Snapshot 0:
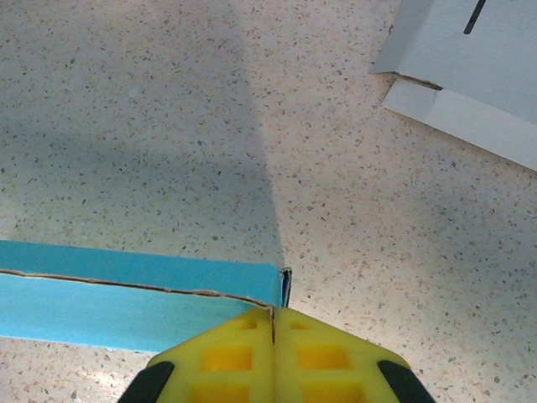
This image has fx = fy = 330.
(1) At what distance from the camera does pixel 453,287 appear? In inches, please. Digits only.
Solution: 8.6
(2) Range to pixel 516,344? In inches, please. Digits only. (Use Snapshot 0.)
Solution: 8.2
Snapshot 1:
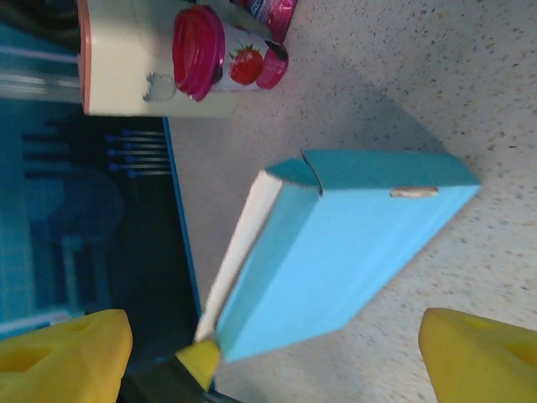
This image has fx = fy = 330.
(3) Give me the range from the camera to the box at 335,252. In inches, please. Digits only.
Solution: 7.9
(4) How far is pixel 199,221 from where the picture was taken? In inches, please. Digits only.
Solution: 26.4
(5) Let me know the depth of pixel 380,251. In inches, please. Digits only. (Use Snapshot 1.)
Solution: 8.8
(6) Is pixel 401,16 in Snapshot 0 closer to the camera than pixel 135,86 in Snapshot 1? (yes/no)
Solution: yes
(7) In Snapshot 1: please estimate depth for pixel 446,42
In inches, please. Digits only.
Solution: 9.0
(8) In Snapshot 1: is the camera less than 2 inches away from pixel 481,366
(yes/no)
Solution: no
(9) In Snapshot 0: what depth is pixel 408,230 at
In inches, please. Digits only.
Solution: 9.0
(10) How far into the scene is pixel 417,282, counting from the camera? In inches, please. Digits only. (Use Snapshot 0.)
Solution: 8.7
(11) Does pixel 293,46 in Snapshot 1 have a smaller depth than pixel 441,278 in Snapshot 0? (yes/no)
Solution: no
